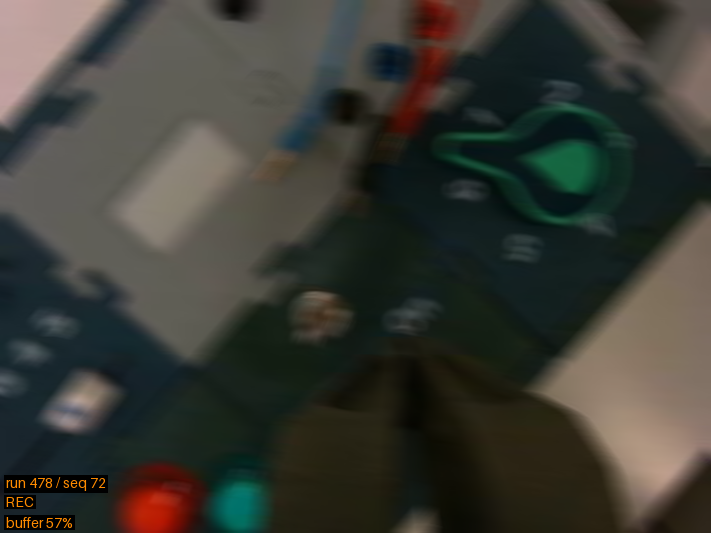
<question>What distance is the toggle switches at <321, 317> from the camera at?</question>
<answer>0.188m</answer>
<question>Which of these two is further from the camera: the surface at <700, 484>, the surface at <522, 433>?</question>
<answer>the surface at <700, 484></answer>
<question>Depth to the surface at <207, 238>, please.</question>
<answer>0.186m</answer>
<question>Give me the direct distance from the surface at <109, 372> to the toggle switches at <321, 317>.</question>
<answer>0.085m</answer>
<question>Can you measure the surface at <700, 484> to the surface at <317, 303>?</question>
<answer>0.392m</answer>
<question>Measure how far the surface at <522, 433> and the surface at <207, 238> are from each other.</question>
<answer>0.143m</answer>
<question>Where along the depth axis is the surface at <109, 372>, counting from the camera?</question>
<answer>0.188m</answer>
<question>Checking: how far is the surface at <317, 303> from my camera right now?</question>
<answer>0.188m</answer>
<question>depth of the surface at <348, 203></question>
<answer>0.186m</answer>
